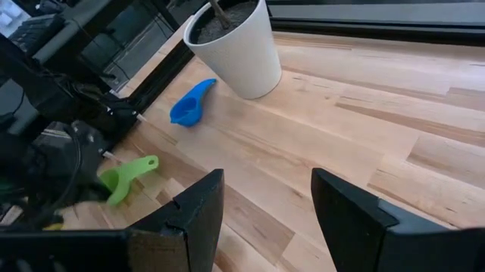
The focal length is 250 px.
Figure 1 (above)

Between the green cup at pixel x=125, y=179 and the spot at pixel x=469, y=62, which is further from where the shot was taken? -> The green cup at pixel x=125, y=179.
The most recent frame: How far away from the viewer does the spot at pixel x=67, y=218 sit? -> 48.8 centimeters.
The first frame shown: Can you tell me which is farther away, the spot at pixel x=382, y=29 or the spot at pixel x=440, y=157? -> The spot at pixel x=382, y=29.
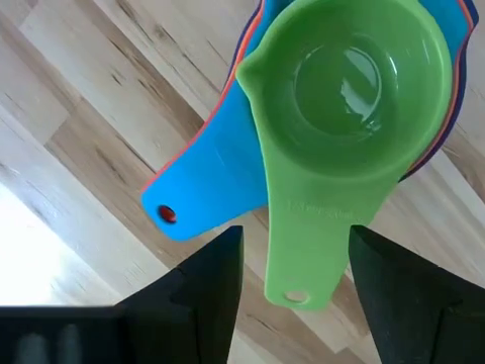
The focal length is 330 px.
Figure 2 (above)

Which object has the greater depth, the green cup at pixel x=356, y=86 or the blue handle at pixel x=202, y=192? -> The blue handle.
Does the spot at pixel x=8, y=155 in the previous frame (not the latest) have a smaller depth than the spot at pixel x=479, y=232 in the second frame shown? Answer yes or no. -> No.
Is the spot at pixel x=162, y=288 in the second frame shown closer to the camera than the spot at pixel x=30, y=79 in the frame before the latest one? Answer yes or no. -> Yes.
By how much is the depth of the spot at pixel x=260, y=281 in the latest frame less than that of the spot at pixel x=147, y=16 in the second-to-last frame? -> 337.4 centimeters.
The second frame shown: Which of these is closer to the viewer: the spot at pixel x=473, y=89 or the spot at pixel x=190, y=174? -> The spot at pixel x=190, y=174.
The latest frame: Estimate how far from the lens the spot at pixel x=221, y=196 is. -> 12.8 centimeters.
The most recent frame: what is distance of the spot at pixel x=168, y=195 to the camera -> 13.9 centimeters.
